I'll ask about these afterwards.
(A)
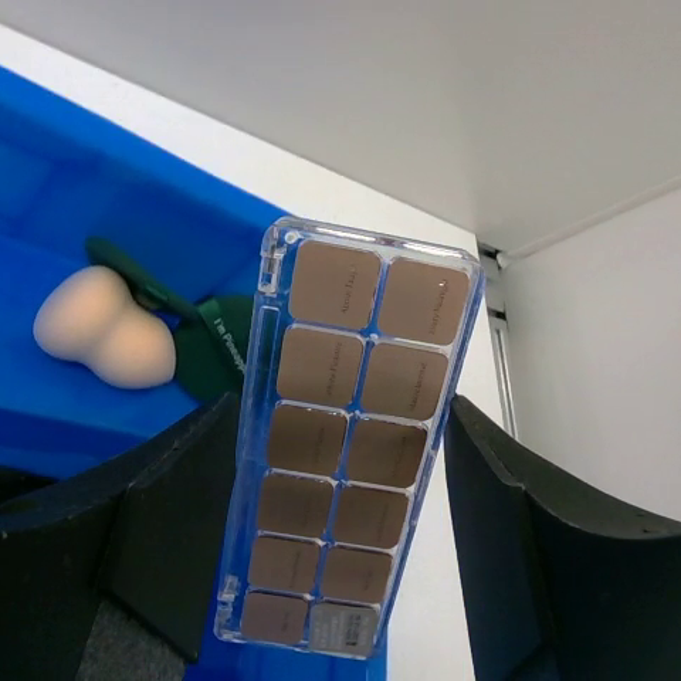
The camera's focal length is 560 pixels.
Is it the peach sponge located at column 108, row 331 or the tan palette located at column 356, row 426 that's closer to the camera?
the tan palette

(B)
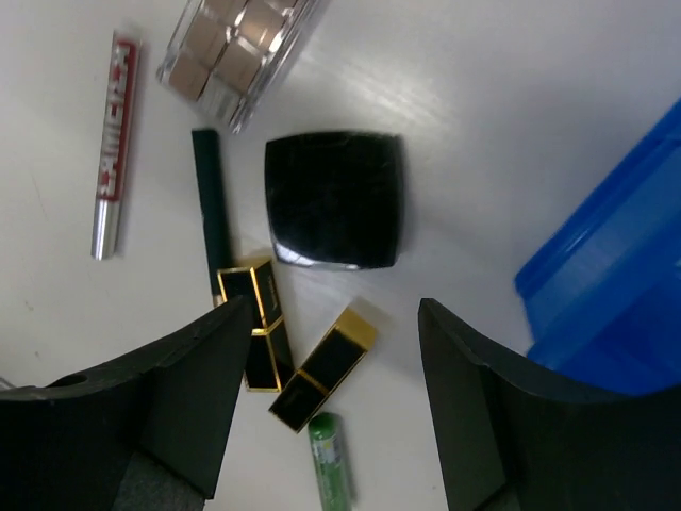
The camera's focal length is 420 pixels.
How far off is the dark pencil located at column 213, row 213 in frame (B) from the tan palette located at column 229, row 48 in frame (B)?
about 84 millimeters

